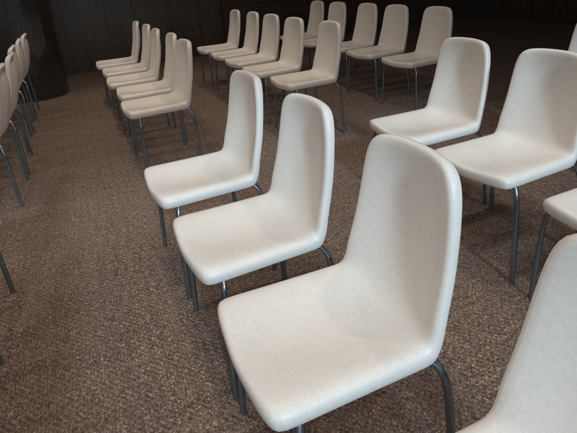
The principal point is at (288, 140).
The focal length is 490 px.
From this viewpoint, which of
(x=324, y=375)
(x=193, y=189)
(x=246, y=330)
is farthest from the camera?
(x=193, y=189)

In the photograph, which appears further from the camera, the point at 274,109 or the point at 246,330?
the point at 274,109

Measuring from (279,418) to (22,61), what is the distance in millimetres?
4753

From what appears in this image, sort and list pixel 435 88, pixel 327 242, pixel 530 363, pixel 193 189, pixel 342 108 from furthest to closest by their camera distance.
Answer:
pixel 342 108, pixel 435 88, pixel 327 242, pixel 193 189, pixel 530 363

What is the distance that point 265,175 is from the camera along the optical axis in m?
3.41

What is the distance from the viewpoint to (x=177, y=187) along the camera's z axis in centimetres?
218

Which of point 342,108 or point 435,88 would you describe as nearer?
point 435,88

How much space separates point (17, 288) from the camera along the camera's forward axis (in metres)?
2.35

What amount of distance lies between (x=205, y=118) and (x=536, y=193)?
3076 mm

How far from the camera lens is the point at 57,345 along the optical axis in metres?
1.96

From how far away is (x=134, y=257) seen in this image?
8.33 ft

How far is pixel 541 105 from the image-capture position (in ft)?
7.62

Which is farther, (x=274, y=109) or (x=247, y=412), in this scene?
(x=274, y=109)

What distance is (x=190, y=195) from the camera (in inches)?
82.3

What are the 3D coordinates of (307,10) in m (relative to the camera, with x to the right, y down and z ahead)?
(0.36, -2.45, 9.35)

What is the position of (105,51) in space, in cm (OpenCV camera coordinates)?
(-299, -145, 804)

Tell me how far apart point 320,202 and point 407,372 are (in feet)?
2.11

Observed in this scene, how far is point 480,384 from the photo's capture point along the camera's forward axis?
162 cm

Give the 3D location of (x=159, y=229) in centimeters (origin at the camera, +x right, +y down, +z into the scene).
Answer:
(-73, 50, 280)

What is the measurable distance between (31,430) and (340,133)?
2997 mm

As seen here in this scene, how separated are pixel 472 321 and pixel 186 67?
269 centimetres

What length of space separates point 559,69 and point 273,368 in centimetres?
185

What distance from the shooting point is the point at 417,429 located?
1487 mm
